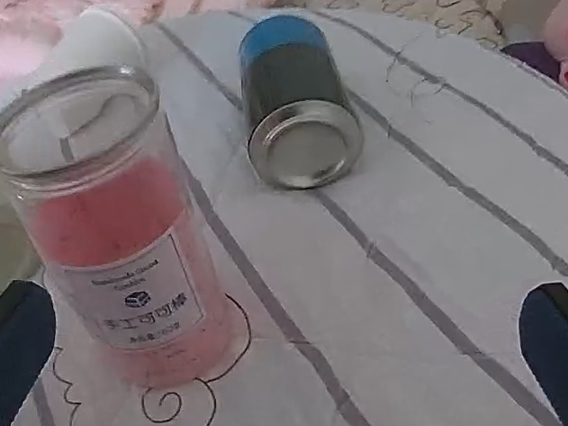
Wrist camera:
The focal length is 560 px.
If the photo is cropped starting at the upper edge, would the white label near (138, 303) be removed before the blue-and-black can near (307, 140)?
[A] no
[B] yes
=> A
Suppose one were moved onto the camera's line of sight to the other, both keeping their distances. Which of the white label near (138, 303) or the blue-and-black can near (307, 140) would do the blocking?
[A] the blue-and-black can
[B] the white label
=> B
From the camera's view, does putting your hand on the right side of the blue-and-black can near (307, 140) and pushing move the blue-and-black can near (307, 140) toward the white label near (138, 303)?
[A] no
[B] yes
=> B
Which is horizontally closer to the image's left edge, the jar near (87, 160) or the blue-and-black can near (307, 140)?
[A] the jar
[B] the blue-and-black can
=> A
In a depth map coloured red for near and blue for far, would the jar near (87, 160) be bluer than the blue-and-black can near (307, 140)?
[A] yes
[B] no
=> B
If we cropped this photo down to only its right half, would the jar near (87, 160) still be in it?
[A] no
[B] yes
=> A
